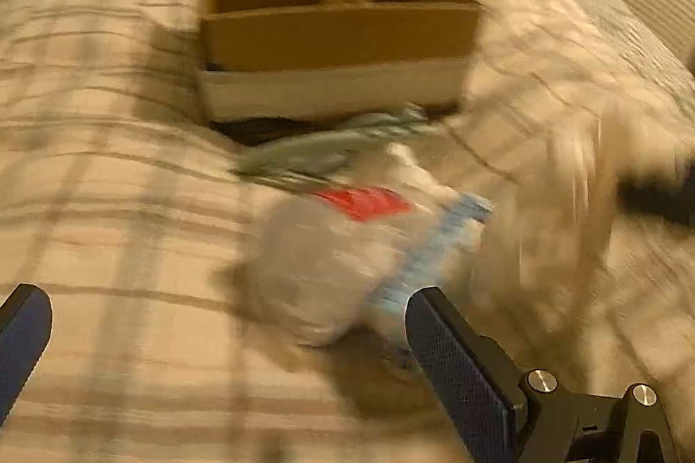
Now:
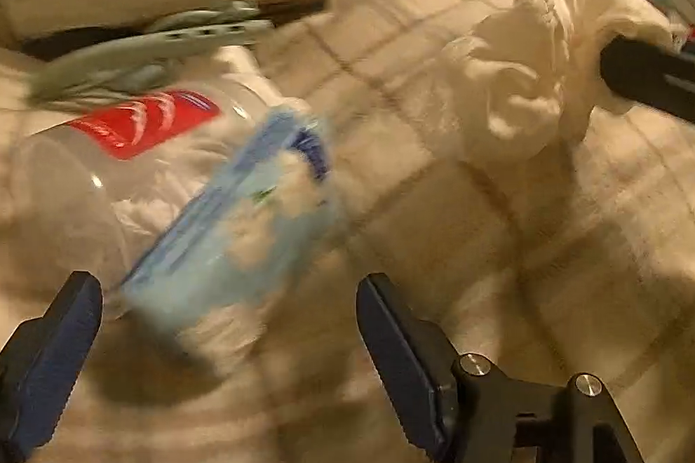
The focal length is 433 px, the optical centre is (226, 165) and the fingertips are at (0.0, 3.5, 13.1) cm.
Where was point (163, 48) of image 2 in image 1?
[356, 143]
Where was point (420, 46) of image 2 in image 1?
[541, 149]
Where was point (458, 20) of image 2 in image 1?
[567, 126]
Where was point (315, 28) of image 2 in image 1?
[455, 129]
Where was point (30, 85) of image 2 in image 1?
[234, 162]
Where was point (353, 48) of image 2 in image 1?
[489, 148]
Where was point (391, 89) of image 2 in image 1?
[525, 183]
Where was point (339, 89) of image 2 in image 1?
[481, 181]
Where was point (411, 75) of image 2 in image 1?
[538, 173]
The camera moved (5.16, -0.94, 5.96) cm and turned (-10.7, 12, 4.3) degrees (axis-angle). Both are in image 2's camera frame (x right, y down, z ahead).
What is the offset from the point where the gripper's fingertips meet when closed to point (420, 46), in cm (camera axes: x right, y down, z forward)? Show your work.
Same point in image 1: (541, 149)
Lens distortion: too large to triangulate
Depth by eye ≈ 19.0 cm
Right of the camera ≈ 9.5 cm
Down from the camera ≈ -5.8 cm
From the fingertips = (right, down, depth) - fingertips = (9.5, -5.8, 19.0) - (0.0, 3.5, 13.1) = (9.5, -9.3, 5.9) cm
If I closed now, would that point be between the fingertips? no
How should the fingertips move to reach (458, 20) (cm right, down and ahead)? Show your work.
Same point in image 1: (567, 126)
Lens distortion: too large to triangulate
Depth by eye ≈ 19.4 cm
Right of the camera ≈ 12.2 cm
Down from the camera ≈ -7.6 cm
From the fingertips = (right, down, depth) - fingertips = (12.2, -7.6, 19.4) - (0.0, 3.5, 13.1) = (12.2, -11.1, 6.3) cm
If I closed now, would that point be between the fingertips? no
